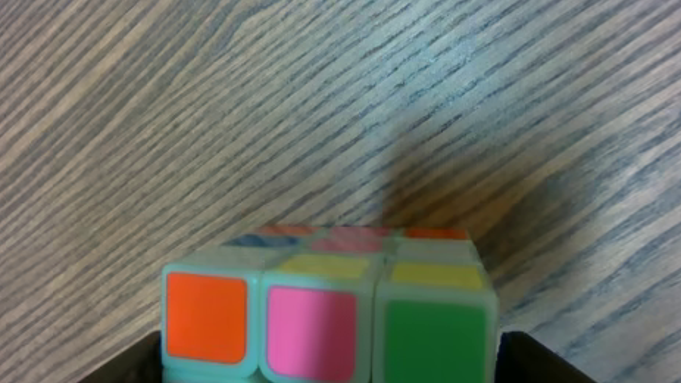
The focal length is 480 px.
Prompt: How far is the spot at (x=286, y=2) from the spot at (x=318, y=345) in millimeters? Number only.
Response: 97

Prompt: Work out how far the spot at (x=266, y=265) is from the spot at (x=218, y=121). (Unit: millimeters) Number only.
Response: 70

Prompt: checking depth order, the spot at (x=318, y=345) or the spot at (x=100, y=236) nearer the camera?
Response: spot at (x=318, y=345)

Prompt: The spot at (x=218, y=121) and the spot at (x=266, y=265): which one is nearer to the camera?
Response: spot at (x=266, y=265)

